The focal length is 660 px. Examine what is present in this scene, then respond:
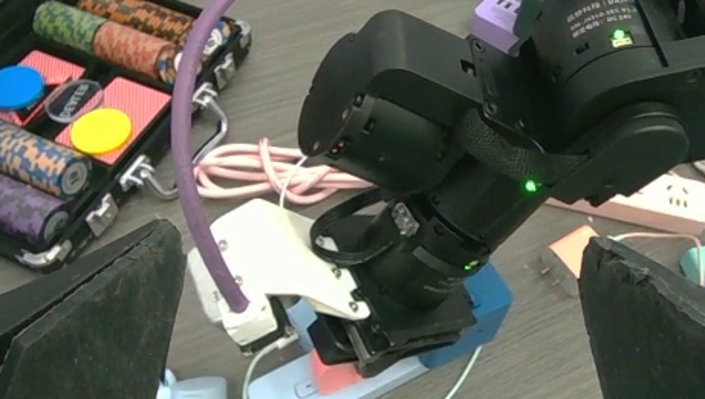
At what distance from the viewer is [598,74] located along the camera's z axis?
232 millimetres

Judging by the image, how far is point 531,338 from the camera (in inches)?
19.94

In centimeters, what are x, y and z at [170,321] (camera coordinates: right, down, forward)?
(-3.9, 2.6, 14.5)

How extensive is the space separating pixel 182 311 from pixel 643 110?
0.384 meters

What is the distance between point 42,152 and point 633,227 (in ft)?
1.633

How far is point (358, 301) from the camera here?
0.334m

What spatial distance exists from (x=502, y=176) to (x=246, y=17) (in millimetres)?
509

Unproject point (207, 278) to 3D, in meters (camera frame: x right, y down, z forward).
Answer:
(-0.064, 0.035, 0.300)

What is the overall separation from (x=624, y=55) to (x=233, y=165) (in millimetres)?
382

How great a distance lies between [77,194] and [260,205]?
0.944ft

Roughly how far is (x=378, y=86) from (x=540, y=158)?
0.234 ft

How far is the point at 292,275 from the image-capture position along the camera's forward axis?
1.002 feet

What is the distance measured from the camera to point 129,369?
12.2cm

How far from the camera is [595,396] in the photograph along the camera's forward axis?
0.481 meters

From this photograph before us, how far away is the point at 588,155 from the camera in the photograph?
0.809 feet

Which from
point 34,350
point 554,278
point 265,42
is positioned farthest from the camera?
point 265,42

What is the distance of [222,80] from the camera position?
0.628 m

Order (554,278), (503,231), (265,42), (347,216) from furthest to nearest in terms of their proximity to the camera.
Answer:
1. (265,42)
2. (554,278)
3. (347,216)
4. (503,231)

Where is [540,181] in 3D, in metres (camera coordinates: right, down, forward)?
(0.077, -0.008, 0.266)

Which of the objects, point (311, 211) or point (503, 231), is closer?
point (503, 231)

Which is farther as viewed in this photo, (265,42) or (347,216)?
(265,42)

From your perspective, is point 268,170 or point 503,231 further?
point 268,170

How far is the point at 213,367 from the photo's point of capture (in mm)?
490
